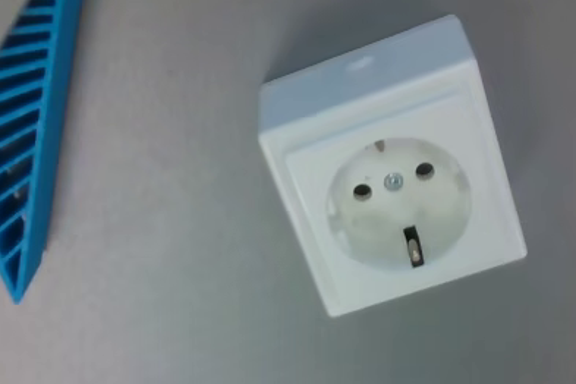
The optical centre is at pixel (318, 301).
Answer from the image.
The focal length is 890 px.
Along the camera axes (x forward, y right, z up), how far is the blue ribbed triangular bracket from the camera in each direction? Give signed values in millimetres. (250, -88, 55)
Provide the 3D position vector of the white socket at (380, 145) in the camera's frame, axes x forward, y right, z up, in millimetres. (238, 16, 41)
